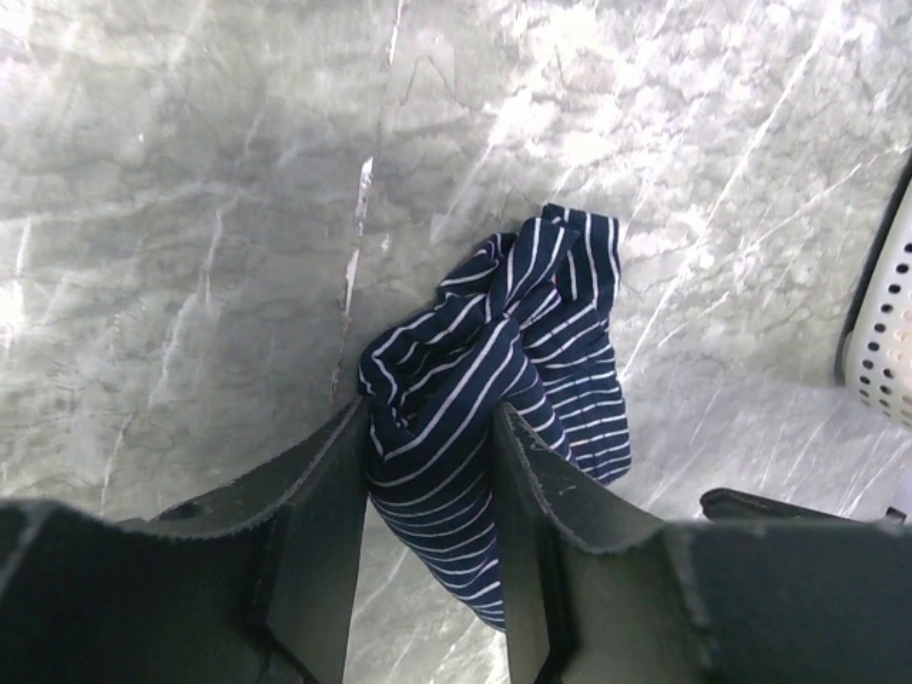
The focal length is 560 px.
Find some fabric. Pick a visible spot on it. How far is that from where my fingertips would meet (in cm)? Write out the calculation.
Where the fingertips would meet: pixel (431, 412), depth ≈ 14.9 cm
Fabric: pixel (515, 334), depth ≈ 14.9 cm
Forward = object depth − fingertip depth = 14.9 − 14.9 = 0.0 cm
Right of the fingertips ≈ 2.2 cm
Down from the fingertips ≈ -2.1 cm
Distance = √(forward² + right² + down²) = √(0.0² + 2.2² + (-2.1)²) = 3.0 cm
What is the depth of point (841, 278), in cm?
30.0
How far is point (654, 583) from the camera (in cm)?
3.7
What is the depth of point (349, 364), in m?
0.15
